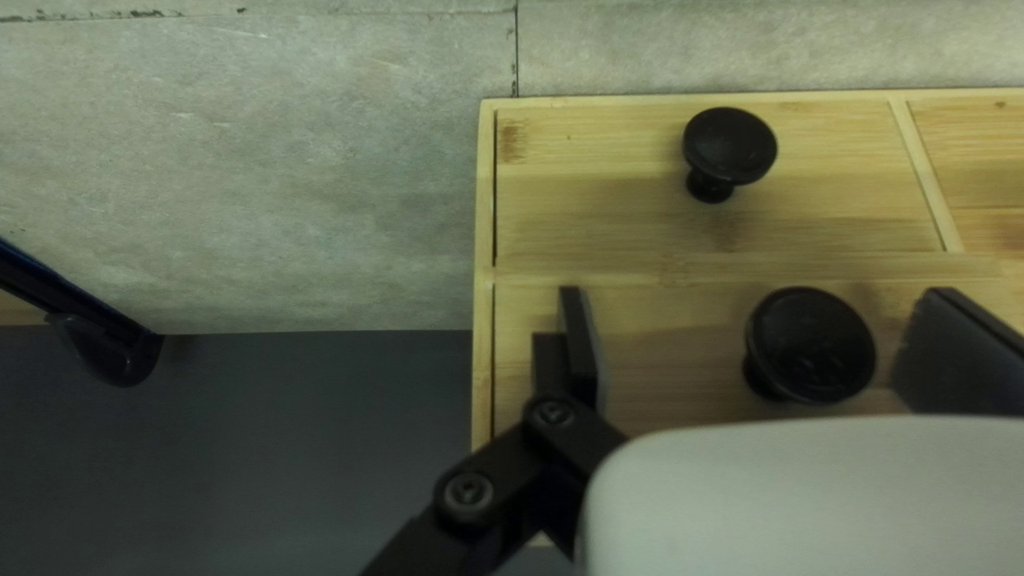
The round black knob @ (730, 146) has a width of 1.2 in.
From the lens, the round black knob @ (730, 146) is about 7.3 in away.
